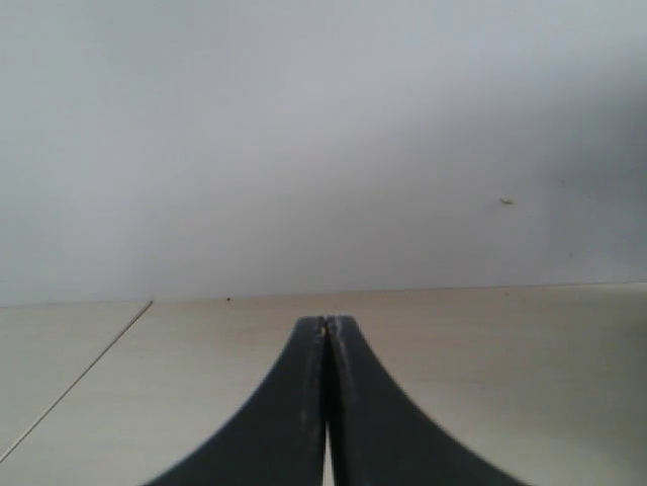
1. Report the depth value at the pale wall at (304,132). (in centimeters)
64.6
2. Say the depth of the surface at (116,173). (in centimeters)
69.6
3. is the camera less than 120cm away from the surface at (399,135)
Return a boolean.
True
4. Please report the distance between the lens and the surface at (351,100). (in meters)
0.625
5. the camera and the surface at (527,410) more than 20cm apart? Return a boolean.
True
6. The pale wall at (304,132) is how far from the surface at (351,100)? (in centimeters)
7.2
